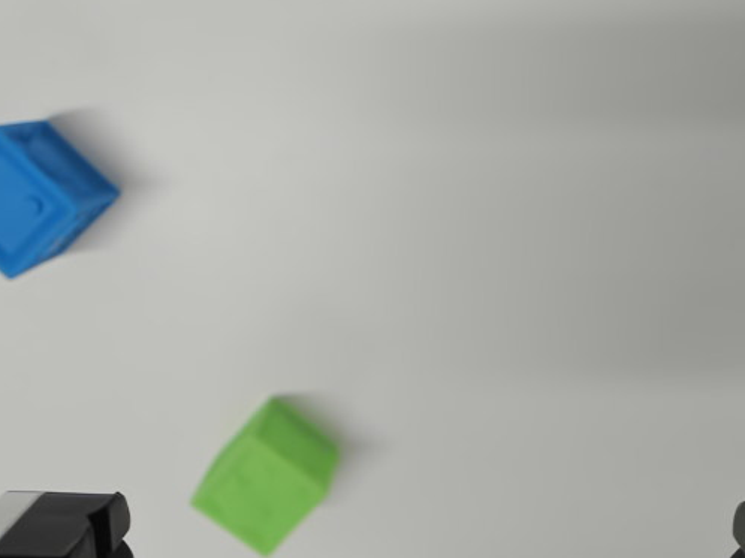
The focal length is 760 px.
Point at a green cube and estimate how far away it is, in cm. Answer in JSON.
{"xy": [268, 471], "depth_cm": 41.0}
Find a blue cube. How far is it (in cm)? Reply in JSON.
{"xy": [27, 195], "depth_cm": 37.3}
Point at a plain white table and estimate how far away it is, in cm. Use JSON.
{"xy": [585, 256], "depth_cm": 42.9}
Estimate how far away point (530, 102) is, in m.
0.404
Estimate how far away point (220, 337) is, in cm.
44.1
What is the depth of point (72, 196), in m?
0.375
